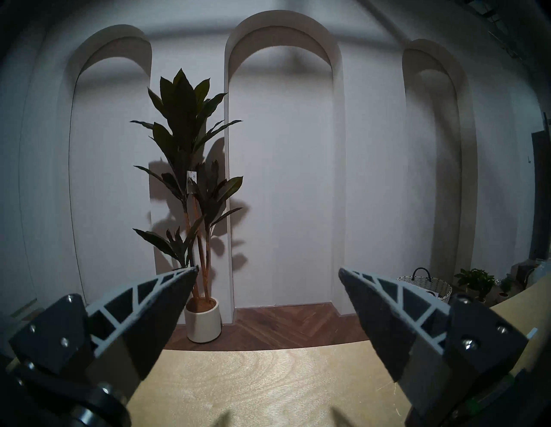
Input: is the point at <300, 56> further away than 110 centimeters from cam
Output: yes
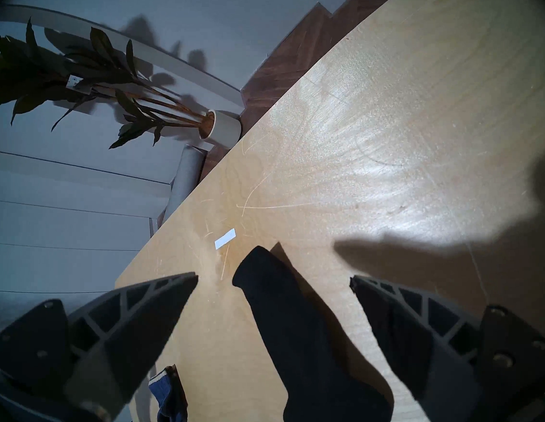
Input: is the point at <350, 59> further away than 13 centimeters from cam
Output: yes
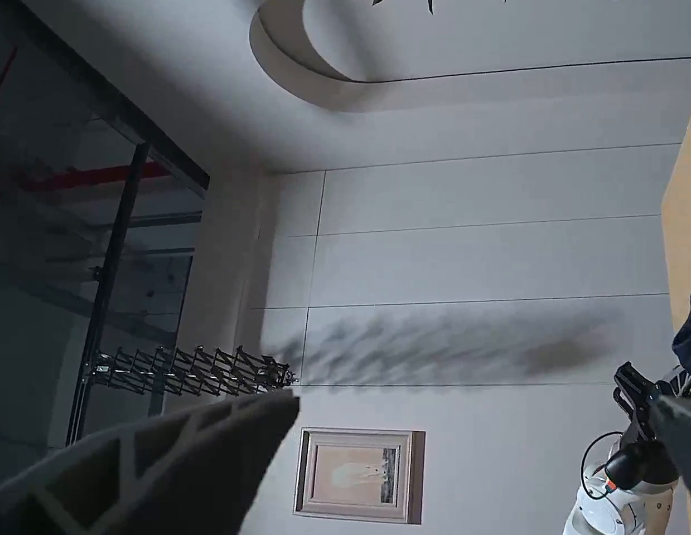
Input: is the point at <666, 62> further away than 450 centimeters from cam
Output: no
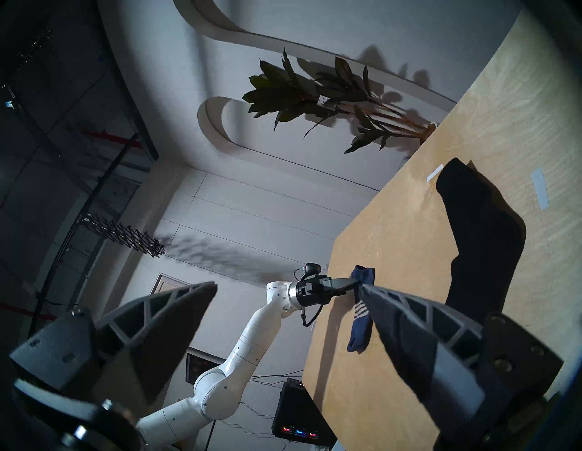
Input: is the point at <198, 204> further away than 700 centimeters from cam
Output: no
